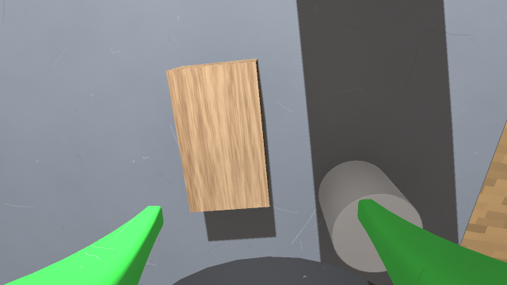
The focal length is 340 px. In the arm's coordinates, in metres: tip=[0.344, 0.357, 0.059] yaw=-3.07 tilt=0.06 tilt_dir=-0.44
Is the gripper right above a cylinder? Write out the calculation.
Cylinder: pixel (344, 210)
Going straight down, the gripper lands at: (262, 157)
Offset right in the picture ≈ 0.040 m
Offset up in the picture ≈ -0.023 m
Picture right, in the arm's axes = (cos(yaw), sin(yaw)) = (cos(-3.07), sin(-3.07)) = (-0.997, -0.072)
Picture up, in the arm's axes = (-sin(yaw), cos(yaw)) = (0.072, -0.997)
Move = offset right * picture right + offset up * picture up = 0.040 * (-0.997, -0.072) + (-0.023) * (0.072, -0.997) = (-0.042, 0.020) m
Goal = tip + move = (0.344, 0.357) + (-0.042, 0.020) = (0.302, 0.377) m
Length of the move = sqrt((-0.042)^2 + 0.020^2) = 0.047 m
Lined up (within 0.02 m)? 0.047 >= 0.02, so no
